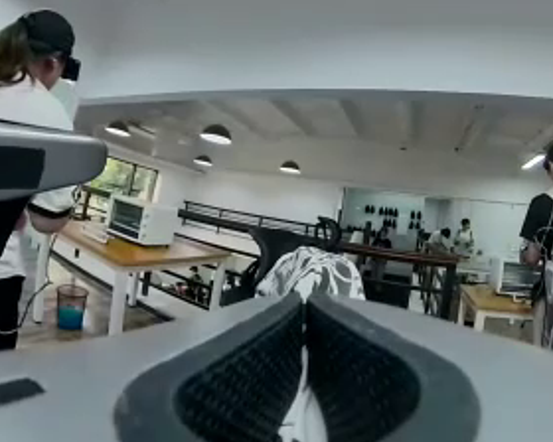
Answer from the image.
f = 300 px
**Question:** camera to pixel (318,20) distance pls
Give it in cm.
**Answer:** 201.1 cm from the camera.

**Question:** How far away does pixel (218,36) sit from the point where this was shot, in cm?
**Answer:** Depth: 243.4 cm.

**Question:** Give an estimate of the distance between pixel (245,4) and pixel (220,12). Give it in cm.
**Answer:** 29.6 cm

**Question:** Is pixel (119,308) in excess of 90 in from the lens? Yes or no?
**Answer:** no

